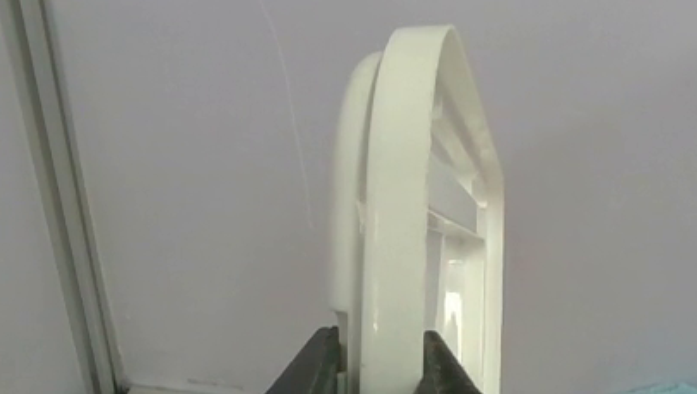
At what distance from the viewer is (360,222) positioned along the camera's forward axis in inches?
4.75

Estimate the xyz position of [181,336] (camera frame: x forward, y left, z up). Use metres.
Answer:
(0.800, 0.179, -0.151)

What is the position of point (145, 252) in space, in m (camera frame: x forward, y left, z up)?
(0.749, 0.201, -0.056)

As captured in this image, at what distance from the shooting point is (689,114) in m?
0.597

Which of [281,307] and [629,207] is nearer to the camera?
[629,207]

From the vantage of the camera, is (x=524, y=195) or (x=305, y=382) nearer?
(x=305, y=382)

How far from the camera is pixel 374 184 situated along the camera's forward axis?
0.118 meters

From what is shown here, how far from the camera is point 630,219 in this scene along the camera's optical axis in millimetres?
651

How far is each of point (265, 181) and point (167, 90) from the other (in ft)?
0.381

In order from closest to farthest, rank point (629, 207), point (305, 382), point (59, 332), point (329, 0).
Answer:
point (305, 382) → point (329, 0) → point (629, 207) → point (59, 332)

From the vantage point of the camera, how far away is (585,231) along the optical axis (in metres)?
0.663

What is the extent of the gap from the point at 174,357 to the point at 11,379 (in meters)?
0.185

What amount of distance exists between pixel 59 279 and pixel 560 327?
49.8cm

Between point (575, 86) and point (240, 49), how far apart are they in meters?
0.278

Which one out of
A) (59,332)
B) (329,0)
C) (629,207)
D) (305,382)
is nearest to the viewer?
(305,382)

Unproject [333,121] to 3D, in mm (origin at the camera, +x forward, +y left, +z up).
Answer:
(649, 12, 64)

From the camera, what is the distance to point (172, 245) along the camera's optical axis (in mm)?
741

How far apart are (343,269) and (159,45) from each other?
0.558 m

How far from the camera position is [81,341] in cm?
79.0

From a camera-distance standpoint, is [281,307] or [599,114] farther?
[281,307]

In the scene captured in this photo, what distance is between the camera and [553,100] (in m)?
0.610

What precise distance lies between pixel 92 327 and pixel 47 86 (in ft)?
0.876

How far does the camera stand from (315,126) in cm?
65.4
